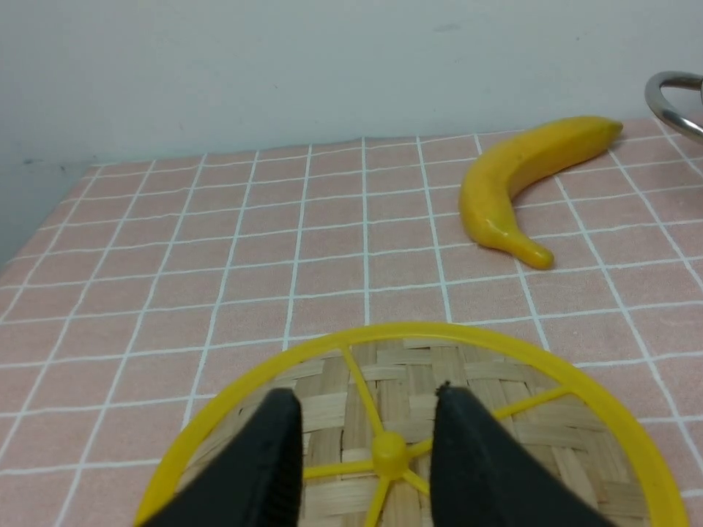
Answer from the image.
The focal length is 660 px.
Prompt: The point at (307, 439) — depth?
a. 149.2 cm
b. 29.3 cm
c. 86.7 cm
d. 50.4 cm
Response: b. 29.3 cm

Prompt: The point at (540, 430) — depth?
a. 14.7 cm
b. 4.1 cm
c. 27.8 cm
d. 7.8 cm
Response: c. 27.8 cm

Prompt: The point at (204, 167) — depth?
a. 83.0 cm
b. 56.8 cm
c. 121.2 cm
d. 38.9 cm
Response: b. 56.8 cm

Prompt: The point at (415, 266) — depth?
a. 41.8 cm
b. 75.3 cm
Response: a. 41.8 cm

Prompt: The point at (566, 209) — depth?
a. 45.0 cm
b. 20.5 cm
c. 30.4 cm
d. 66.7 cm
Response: a. 45.0 cm

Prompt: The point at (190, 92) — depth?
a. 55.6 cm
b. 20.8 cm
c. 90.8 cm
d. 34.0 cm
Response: a. 55.6 cm

